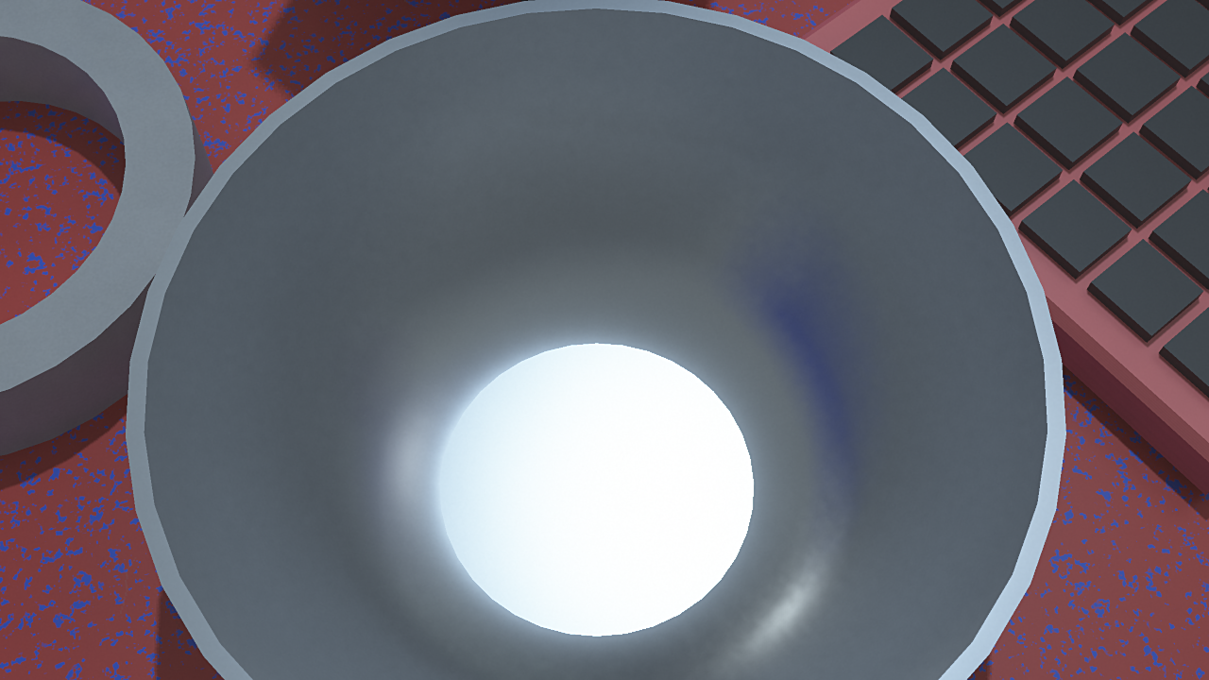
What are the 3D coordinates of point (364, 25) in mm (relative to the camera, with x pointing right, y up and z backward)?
(-57, 74, -356)

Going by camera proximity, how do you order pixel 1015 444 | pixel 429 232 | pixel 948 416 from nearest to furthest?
1. pixel 1015 444
2. pixel 948 416
3. pixel 429 232

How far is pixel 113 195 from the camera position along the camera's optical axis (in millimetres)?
334

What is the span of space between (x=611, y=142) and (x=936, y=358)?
78 millimetres

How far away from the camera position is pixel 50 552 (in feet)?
0.971

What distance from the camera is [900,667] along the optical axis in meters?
0.248

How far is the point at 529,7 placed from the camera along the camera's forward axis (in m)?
0.285

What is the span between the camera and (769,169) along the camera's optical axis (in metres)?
0.299

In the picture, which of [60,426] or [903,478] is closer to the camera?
[903,478]

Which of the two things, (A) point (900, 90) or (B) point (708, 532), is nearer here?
(B) point (708, 532)

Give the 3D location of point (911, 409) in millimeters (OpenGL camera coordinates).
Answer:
(58, -13, -285)

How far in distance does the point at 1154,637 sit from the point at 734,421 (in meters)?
0.090

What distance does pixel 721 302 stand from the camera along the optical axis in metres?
0.311

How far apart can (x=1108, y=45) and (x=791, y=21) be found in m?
0.072

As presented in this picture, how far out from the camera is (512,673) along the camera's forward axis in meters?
0.279

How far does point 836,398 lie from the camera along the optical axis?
298mm

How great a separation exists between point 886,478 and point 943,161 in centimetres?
6.0
